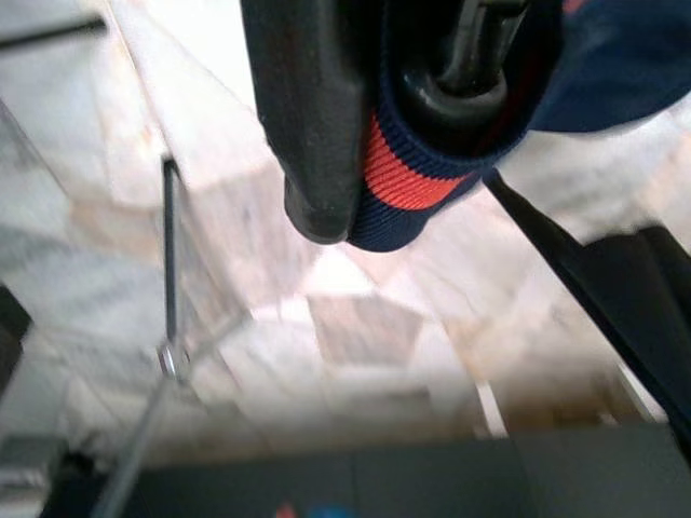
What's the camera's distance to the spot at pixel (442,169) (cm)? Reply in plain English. The depth is 6.3 cm.
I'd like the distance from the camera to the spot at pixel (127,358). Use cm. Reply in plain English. Close to 110.7 cm.
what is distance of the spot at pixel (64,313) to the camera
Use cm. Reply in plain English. The camera is 100.5 cm from the spot at pixel (64,313).
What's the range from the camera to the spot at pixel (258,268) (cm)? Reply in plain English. 94.5 cm from the camera.
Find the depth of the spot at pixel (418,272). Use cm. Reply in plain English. Somewhere near 96.0 cm.
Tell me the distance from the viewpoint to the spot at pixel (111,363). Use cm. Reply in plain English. I'd estimate 111.4 cm.
